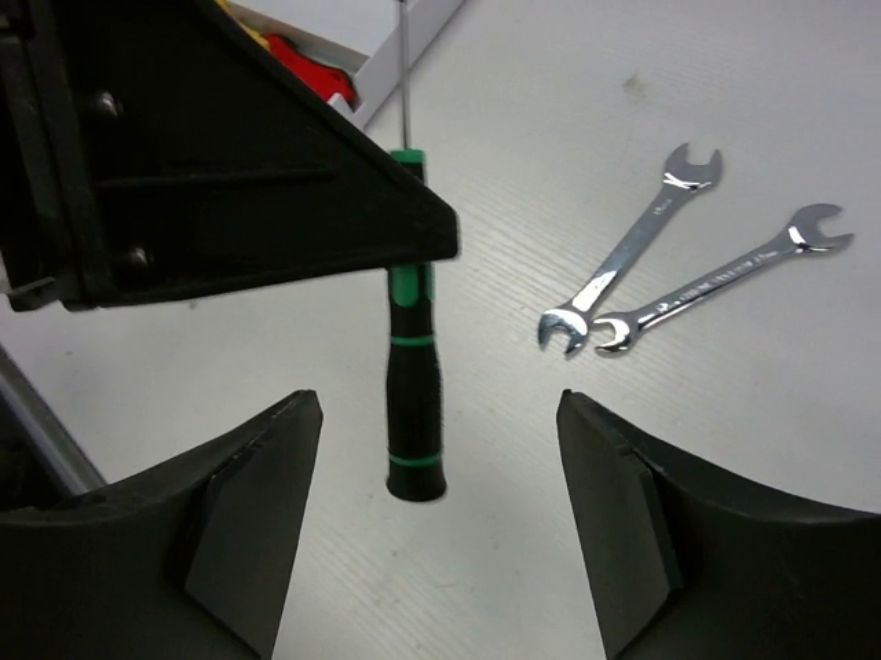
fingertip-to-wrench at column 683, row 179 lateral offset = 147 millimeters right.
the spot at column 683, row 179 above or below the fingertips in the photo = Above.
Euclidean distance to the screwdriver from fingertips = 6 millimeters.
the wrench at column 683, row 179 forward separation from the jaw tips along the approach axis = 198 millimeters.
